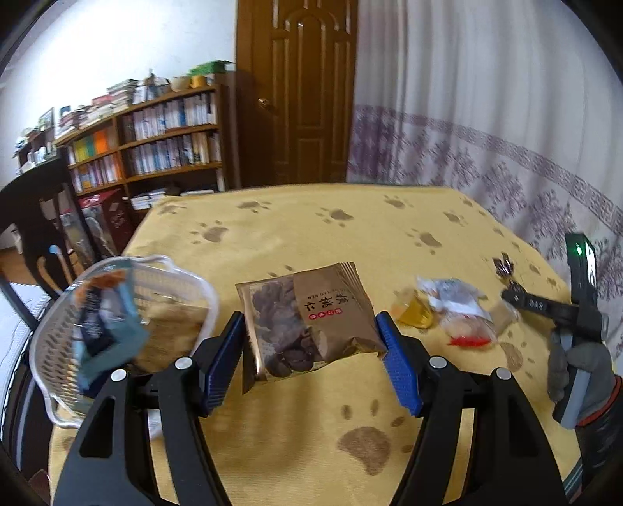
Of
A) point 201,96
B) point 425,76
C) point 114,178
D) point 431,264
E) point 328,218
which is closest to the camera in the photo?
point 431,264

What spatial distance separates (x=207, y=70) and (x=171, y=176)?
0.84 m

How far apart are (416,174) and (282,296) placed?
3.814 ft

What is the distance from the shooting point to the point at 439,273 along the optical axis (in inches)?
12.40

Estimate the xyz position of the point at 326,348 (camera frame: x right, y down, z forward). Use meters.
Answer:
(0.007, 0.038, 0.093)

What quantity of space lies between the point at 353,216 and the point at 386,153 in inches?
40.99

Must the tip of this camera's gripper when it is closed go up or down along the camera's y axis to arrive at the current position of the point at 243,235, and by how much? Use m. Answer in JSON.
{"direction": "up", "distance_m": 0.065}

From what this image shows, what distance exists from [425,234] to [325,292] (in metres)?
0.36

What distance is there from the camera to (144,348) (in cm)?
15.0

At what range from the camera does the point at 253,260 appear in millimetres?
322

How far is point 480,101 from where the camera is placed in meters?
0.48

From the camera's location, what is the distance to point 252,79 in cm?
127.1

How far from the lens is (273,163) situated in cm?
165.9

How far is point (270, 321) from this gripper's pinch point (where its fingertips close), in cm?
3.5

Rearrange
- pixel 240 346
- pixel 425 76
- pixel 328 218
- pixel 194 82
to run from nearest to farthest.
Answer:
pixel 240 346 < pixel 328 218 < pixel 425 76 < pixel 194 82

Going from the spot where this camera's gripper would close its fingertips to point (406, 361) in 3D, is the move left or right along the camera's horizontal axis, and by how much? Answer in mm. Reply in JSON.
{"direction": "right", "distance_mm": 34}

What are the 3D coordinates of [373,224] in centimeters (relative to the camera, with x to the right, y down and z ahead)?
(11.5, -5.5, 41.6)

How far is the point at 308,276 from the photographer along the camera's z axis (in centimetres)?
11.6

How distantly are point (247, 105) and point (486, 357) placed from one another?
1760mm

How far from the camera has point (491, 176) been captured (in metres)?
0.58

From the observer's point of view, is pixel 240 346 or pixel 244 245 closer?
pixel 240 346

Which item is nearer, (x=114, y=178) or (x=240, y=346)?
(x=240, y=346)

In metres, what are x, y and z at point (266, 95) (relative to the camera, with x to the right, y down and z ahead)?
(-0.289, -1.086, 1.356)

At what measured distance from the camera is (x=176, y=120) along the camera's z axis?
1224mm

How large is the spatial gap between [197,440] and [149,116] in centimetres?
183.2

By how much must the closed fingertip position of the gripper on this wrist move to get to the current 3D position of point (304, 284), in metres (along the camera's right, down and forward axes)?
(-0.002, -0.021, -0.018)

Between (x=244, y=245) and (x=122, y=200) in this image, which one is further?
(x=122, y=200)
